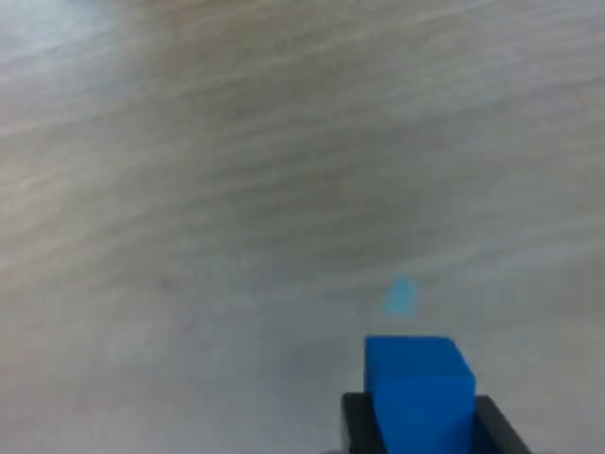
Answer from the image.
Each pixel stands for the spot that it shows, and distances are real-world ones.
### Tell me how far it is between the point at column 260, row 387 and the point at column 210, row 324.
0.034 meters

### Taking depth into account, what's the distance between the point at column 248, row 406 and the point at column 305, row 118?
0.118 meters

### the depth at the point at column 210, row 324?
0.223 meters

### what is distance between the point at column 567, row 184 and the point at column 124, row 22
0.159 meters

